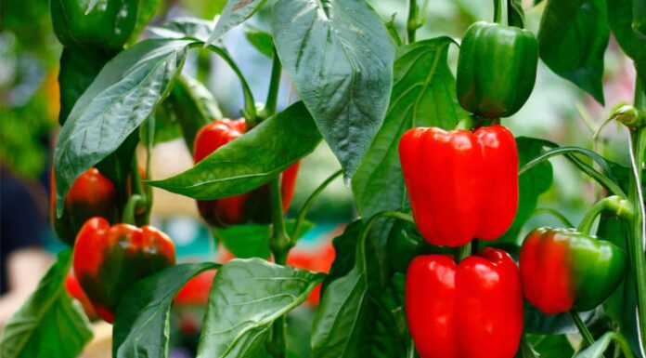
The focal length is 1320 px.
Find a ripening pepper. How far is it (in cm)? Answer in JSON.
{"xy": [460, 182], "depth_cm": 95.5}
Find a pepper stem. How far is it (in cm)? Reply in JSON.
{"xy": [602, 206], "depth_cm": 95.1}
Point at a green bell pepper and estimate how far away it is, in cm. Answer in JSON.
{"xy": [496, 69], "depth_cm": 94.0}
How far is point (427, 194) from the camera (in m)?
0.964
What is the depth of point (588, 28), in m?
1.119
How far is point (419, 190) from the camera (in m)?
0.970
